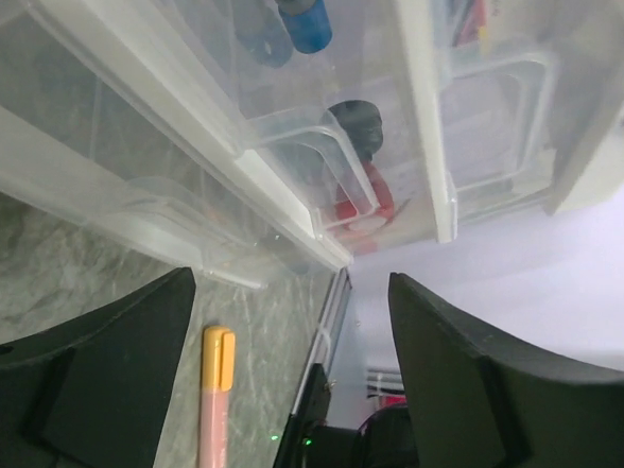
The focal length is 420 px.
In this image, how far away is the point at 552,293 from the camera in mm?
603

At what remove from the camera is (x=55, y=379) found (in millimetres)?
69

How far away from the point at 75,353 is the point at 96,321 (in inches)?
0.77

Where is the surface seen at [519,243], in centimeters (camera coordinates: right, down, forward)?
(28.4, 1.3, 56.9)

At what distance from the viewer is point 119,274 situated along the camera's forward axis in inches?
9.05

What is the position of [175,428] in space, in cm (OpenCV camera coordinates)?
(-8.9, 12.7, 26.9)

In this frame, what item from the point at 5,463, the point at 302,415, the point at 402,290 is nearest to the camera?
the point at 5,463

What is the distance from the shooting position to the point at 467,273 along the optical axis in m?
0.623

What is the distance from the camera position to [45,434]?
6.6 cm

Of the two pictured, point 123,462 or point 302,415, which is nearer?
point 123,462

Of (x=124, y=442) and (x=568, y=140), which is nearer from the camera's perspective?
(x=124, y=442)

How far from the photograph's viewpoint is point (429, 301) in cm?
11.0

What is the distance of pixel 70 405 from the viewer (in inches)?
2.88

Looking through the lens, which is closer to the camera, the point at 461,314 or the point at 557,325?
the point at 461,314

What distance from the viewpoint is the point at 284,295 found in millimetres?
446

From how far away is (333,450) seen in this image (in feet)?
1.395

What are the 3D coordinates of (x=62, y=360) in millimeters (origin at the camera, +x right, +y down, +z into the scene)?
(-43, 22, 71)

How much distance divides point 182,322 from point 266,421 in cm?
29.8

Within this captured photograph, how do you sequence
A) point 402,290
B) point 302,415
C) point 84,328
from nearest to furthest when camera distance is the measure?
1. point 84,328
2. point 402,290
3. point 302,415

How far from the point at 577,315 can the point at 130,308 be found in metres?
0.681

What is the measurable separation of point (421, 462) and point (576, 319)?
2.077 ft

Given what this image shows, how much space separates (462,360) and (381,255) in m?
0.573

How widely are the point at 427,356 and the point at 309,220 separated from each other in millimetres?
103
